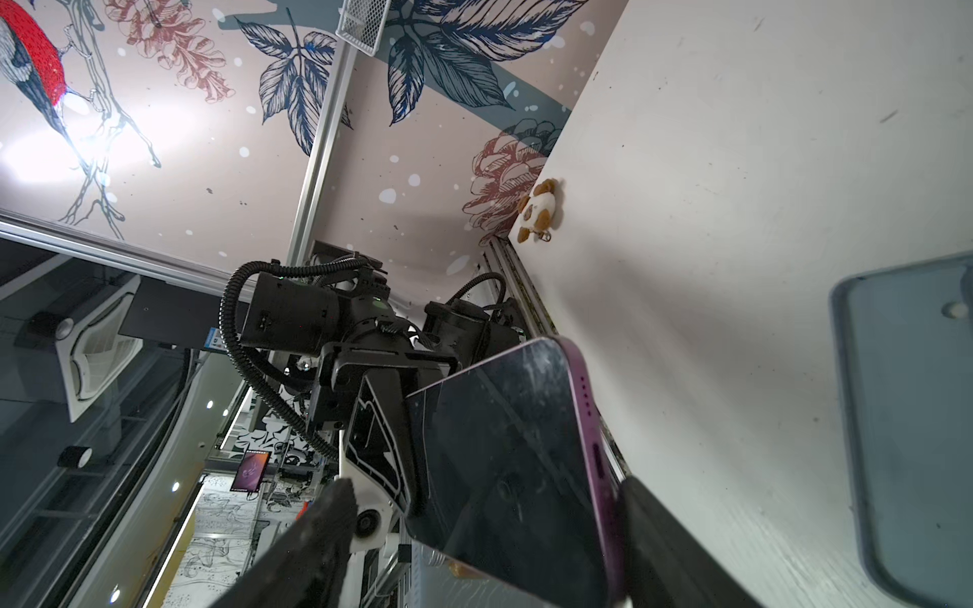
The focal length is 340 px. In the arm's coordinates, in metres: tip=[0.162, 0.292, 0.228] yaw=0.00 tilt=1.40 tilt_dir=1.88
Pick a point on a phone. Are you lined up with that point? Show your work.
Phone: at (515, 492)
Where the gripper would land if lowered straight down: (537, 503)
Offset right in the picture ≈ -0.010 m
Offset up in the picture ≈ 0.005 m
Picture right, in the arm's axes = (cos(yaw), sin(yaw)) = (cos(0.00), sin(0.00)) = (1.000, 0.000)
Picture up, in the arm's axes = (-sin(yaw), cos(yaw)) = (0.000, 1.000)
Move = offset right * picture right + offset up * picture up = -0.010 * (1.000, 0.000) + 0.005 * (0.000, 1.000) = (-0.010, 0.005) m
New position = tip + move = (0.162, 0.292) + (-0.010, 0.005) = (0.152, 0.297) m
Distance to move = sqrt((-0.010)^2 + 0.005^2) = 0.011 m
Lined up (within 0.02 m)? 0.011 < 0.02, so yes
